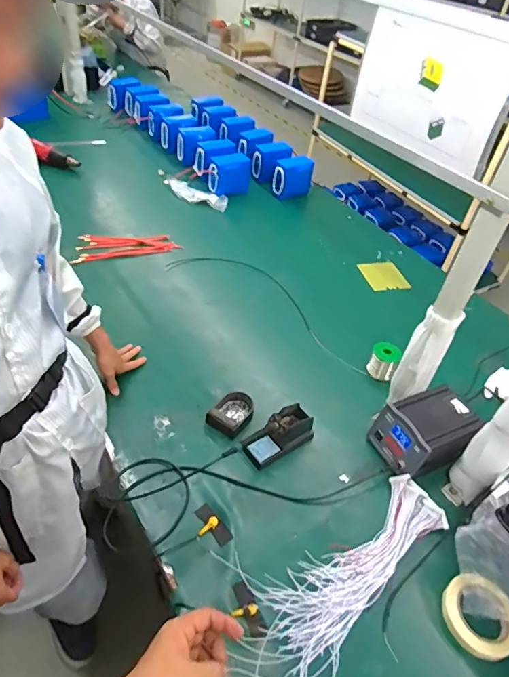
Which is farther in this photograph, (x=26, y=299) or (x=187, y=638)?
(x=26, y=299)

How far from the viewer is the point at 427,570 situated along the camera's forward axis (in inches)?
32.72

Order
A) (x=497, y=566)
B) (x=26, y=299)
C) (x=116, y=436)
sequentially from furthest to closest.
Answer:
1. (x=116, y=436)
2. (x=497, y=566)
3. (x=26, y=299)

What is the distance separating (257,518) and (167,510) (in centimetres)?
16.3

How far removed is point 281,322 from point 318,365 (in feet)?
0.62

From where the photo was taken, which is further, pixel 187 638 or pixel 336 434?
pixel 336 434

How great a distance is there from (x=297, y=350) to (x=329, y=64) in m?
1.95

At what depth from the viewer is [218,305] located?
4.424ft

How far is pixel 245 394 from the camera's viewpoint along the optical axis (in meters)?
1.05

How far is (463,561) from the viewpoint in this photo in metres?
0.83

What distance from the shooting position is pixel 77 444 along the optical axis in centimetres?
78.1

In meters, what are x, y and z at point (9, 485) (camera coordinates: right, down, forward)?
(-0.360, 0.214, 0.705)

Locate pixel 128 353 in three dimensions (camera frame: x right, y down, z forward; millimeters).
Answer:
(-293, 33, 1094)

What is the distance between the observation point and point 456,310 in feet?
2.85

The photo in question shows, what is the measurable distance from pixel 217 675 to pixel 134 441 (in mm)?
526

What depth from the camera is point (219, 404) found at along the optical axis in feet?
3.38

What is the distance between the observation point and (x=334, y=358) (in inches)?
49.21

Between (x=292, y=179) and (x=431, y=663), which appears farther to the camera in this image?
(x=292, y=179)

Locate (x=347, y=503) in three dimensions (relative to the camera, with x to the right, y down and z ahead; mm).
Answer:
(176, 308, 911)

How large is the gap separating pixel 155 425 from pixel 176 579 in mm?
297

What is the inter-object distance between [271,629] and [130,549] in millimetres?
736

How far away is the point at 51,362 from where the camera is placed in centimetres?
70.1

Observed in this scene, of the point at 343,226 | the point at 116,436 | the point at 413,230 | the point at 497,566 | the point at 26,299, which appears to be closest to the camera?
the point at 26,299
